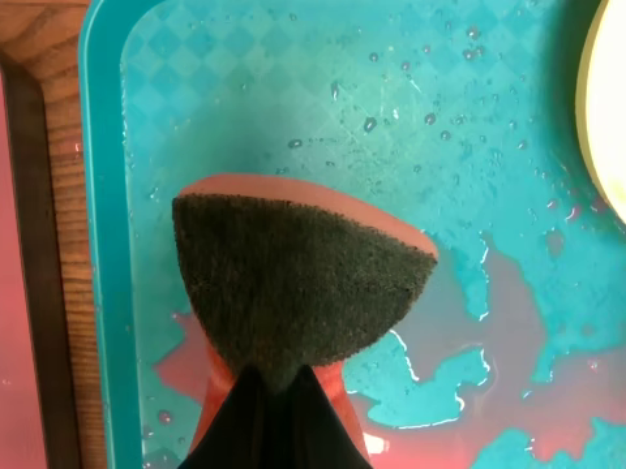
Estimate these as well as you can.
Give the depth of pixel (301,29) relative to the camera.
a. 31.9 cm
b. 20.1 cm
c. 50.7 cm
b. 20.1 cm
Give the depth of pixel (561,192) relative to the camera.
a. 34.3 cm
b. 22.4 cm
b. 22.4 cm
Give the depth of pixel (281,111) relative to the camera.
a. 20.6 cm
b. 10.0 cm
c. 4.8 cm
a. 20.6 cm
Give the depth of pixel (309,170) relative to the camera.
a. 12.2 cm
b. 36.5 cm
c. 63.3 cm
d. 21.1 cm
d. 21.1 cm
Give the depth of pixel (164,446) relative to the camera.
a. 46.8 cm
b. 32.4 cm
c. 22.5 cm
c. 22.5 cm
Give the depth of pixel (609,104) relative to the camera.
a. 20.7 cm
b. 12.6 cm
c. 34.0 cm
a. 20.7 cm
